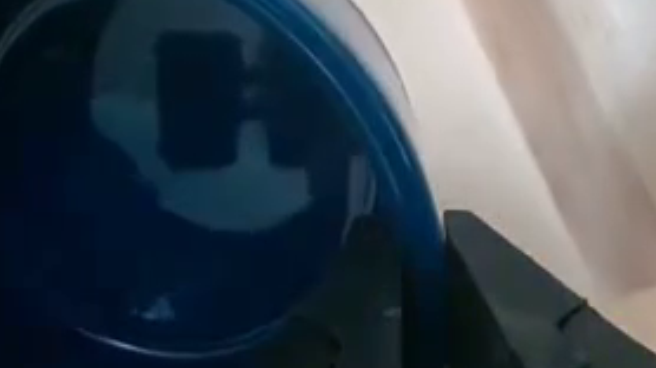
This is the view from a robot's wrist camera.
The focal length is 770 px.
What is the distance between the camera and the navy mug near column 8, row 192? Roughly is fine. The camera sees the navy mug near column 8, row 192 at a depth of 0.15 m.
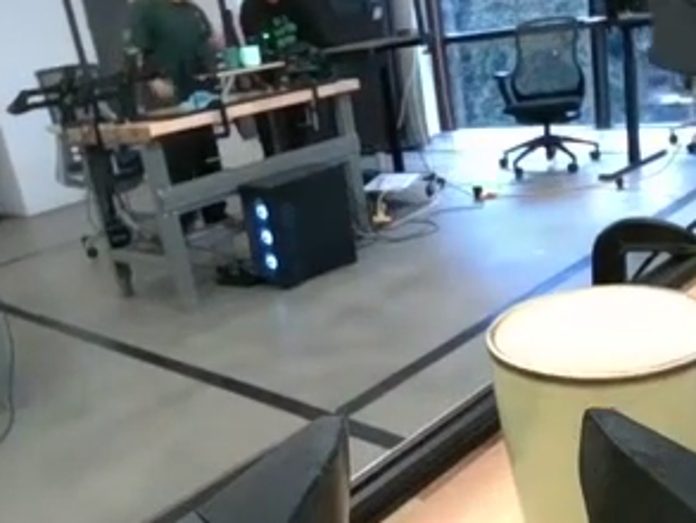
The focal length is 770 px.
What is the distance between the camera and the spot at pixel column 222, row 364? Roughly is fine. The camera sees the spot at pixel column 222, row 364 at a depth of 2.76 m.
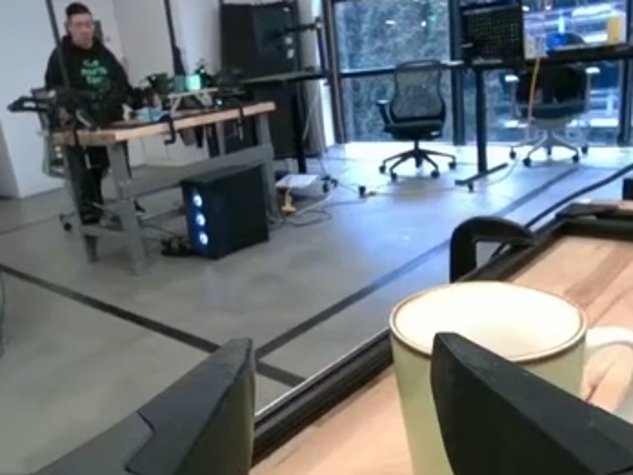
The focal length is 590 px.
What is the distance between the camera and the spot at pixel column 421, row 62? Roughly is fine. The camera sees the spot at pixel column 421, row 62 at a depth of 4.77 m.
